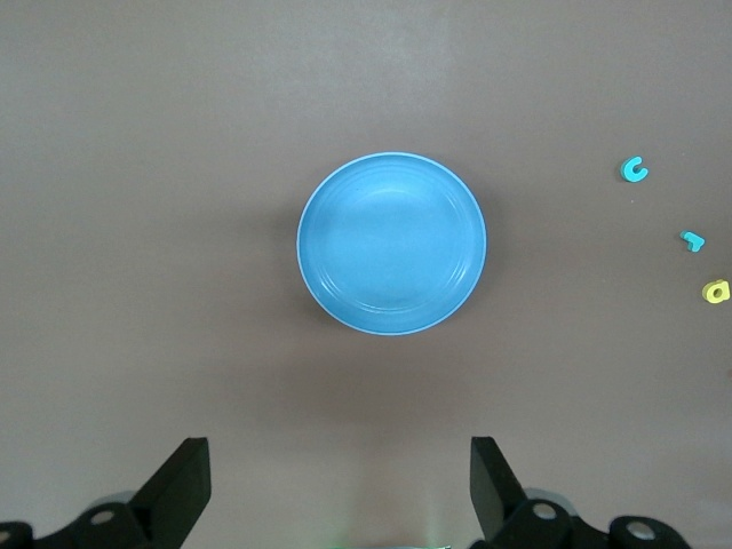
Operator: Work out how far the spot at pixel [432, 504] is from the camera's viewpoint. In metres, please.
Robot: 0.61 metres.
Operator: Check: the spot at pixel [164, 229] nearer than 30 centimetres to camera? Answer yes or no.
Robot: No.
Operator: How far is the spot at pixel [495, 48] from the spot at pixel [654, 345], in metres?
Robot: 0.39 metres.
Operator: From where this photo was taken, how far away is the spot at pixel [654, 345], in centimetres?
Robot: 53 centimetres.
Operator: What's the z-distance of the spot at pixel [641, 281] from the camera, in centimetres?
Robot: 50 centimetres.
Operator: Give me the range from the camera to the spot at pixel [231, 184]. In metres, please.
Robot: 0.46 metres.
